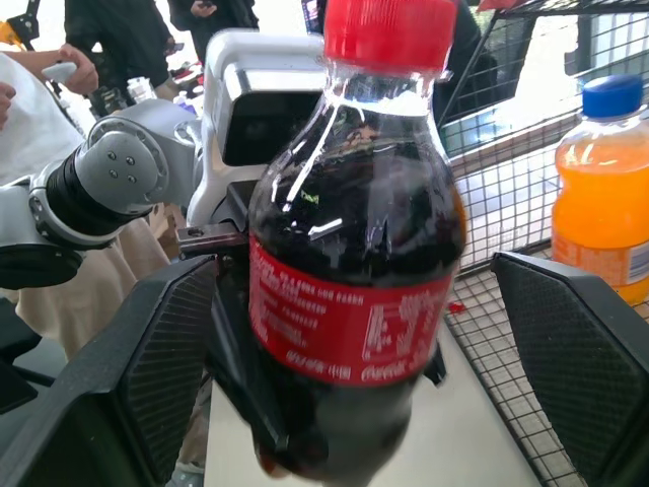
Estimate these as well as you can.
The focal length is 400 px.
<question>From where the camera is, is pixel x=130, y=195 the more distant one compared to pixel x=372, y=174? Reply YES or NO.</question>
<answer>YES</answer>
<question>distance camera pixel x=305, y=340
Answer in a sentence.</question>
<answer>The estimated depth of pixel x=305, y=340 from the camera is 94mm.</answer>
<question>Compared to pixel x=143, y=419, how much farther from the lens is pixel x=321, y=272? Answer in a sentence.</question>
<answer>Measured from the camera, pixel x=321, y=272 sits behind pixel x=143, y=419 by 25mm.</answer>
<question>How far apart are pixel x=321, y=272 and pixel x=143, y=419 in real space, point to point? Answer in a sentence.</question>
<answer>The straight-line distance between pixel x=321, y=272 and pixel x=143, y=419 is 42mm.</answer>
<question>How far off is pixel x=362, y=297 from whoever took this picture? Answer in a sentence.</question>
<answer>In this image, the depth of pixel x=362, y=297 is roughly 85mm.</answer>
